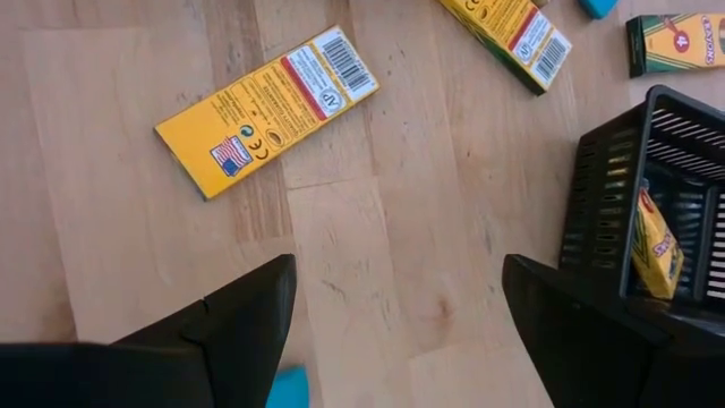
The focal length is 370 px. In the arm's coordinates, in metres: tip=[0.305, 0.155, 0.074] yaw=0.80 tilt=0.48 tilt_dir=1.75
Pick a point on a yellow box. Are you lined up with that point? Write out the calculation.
Yellow box: at (266, 108)
Where the gripper would land: (341, 245)
Gap right in the picture ≈ -0.038 m
Gap up in the picture ≈ 0.063 m
Picture right, in the arm's axes = (cos(yaw), sin(yaw)) = (cos(0.80), sin(0.80)) = (0.697, 0.717)
Picture up, in the arm's axes = (-sin(yaw), cos(yaw)) = (-0.717, 0.697)
Move = gap right × picture right + gap up × picture up = -0.038 × (0.697, 0.717) + 0.063 × (-0.717, 0.697) = (-0.072, 0.017) m
Target = tip + move = (0.305, 0.155) + (-0.072, 0.017) = (0.233, 0.172) m
Length of the move = √((-0.072)² + 0.017²) = 0.074 m
Lined up (within 0.02 m)? 0.074 ≥ 0.02, so no
